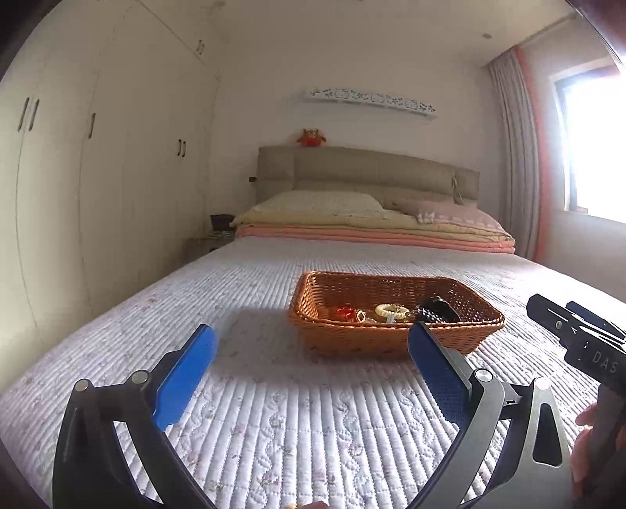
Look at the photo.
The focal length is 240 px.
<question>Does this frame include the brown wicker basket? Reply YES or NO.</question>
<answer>YES.</answer>
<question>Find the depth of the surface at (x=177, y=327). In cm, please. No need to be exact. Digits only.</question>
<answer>31</answer>
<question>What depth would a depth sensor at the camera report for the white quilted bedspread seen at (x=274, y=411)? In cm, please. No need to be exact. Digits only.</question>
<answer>19</answer>
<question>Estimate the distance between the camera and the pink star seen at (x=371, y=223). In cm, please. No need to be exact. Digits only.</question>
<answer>No pink star in this image.</answer>
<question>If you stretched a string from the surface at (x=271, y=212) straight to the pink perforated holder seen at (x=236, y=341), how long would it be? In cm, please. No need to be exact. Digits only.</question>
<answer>Not visible.</answer>
